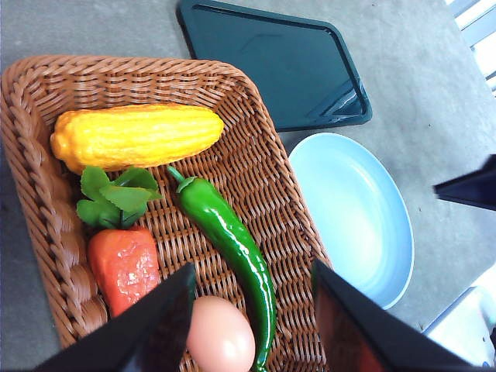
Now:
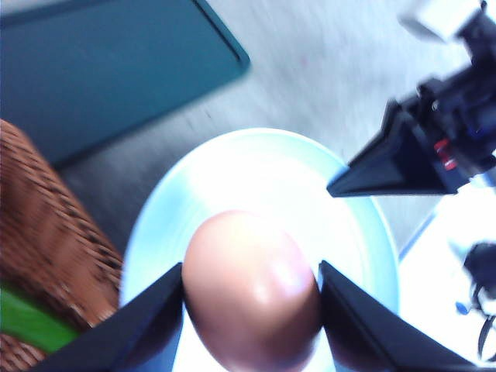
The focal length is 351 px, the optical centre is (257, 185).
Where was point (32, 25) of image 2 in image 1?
[243, 29]
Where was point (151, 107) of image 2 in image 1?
[307, 120]
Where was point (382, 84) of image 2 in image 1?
[449, 172]
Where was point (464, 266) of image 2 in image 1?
[491, 336]
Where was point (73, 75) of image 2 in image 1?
[263, 76]
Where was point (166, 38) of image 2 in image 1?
[322, 76]
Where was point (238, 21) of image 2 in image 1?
[365, 85]
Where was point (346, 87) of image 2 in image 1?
[427, 163]
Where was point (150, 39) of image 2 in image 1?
[312, 73]
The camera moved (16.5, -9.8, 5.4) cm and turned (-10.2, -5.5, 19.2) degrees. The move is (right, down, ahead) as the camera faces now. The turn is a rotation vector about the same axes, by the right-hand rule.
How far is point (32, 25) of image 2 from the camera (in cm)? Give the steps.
Same point in image 1: (243, 29)
Lens distortion: small
Corrected for the turn = (243, 29) rotated by (10.2, 5.5, -19.2) degrees = (210, -41)
Parallax in x = 210 - 32 = 178 px
Pixels from centre = 210 - 257 = -47 px
Depth = (focal length * move right - pixels from centre * move ahead) / parallax = (351 * 16.5 - (-47) * 5.4) / 178 = (5791.5 - (-253.8)) / 178 = 6045.3 / 178 = 34.0 cm
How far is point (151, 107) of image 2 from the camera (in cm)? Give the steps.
Same point in image 1: (307, 120)
Lens distortion: small
Corrected for the turn = (307, 120) rotated by (10.2, 5.5, -19.2) degrees = (308, 32)
Parallax in x = 308 - 151 = 157 px
Pixels from centre = 308 - 257 = 51 px
Depth = (focal length * move right - pixels from centre * move ahead) / parallax = (351 * 16.5 - 51 * 5.4) / 157 = (5791.5 - 275.4) / 157 = 5516.1 / 157 = 35.1 cm
